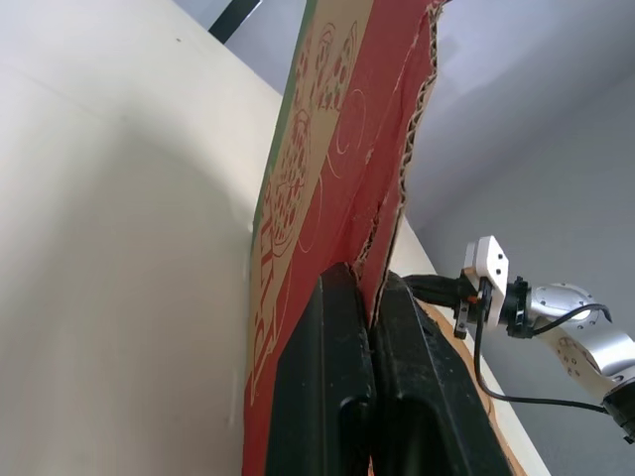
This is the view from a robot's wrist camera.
The brown cardboard lid @ x=338, y=169 vs the point at x=148, y=110, which is nearer the lens?
Answer: the brown cardboard lid @ x=338, y=169
camera distance: the point at x=7, y=74 less than the point at x=614, y=350? (Y/N)
Answer: Y
If you measured straight from the brown cardboard lid @ x=338, y=169 to the point at x=89, y=156 with a ruler, what would you get, in mm?
Answer: 221 millimetres
Tell me the distance from the viewpoint to the point at x=90, y=279. I need it in mm.
Answer: 214 millimetres
Tell me the distance from the camera to the point at x=89, y=156. I need it in mm.
Answer: 268 millimetres
Ranking the point at x=587, y=304 and the point at x=242, y=238 by distance from the camera, which comes out farther?
Answer: the point at x=587, y=304
